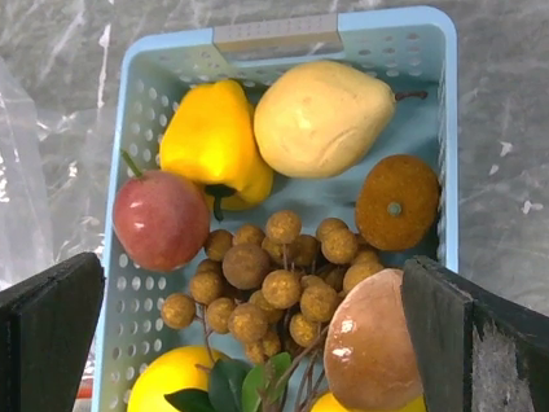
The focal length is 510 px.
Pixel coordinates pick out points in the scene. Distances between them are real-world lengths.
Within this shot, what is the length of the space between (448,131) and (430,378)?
17.9 centimetres

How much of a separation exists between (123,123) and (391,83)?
18.3 centimetres

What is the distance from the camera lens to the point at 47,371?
0.103 metres

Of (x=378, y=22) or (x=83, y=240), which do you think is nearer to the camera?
(x=378, y=22)

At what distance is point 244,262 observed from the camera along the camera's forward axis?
301mm

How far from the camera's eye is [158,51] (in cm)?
33.3

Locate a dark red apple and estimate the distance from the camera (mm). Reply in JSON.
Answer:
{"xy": [162, 219], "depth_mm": 293}

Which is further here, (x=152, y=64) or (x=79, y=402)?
(x=79, y=402)

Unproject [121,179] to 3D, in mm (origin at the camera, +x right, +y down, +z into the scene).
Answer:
(-100, -17, 330)

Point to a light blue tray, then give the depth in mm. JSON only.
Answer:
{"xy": [272, 31], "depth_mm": 308}

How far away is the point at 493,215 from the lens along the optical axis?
1.096 feet

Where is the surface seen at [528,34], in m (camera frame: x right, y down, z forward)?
(0.172, -0.116, 0.342)

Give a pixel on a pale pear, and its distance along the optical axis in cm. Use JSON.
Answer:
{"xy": [321, 117], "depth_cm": 30.0}

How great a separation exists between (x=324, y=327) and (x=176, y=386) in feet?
0.316

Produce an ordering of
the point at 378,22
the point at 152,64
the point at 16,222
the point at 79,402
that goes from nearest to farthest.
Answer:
1. the point at 378,22
2. the point at 152,64
3. the point at 79,402
4. the point at 16,222

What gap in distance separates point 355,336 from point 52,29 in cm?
39.9

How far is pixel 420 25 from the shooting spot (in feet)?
0.926

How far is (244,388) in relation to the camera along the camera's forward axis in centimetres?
29.4

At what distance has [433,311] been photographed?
120 millimetres

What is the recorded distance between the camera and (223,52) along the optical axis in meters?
0.331
